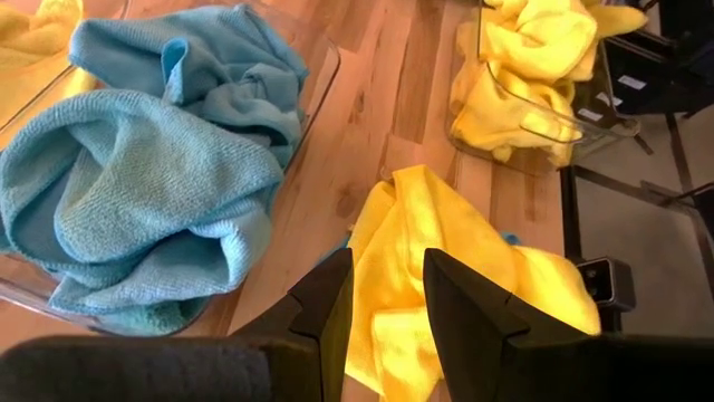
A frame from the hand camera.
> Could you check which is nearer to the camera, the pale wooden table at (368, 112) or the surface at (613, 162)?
The pale wooden table at (368, 112).
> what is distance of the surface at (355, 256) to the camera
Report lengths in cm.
30.8 cm.
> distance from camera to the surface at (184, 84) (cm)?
22.6 cm.
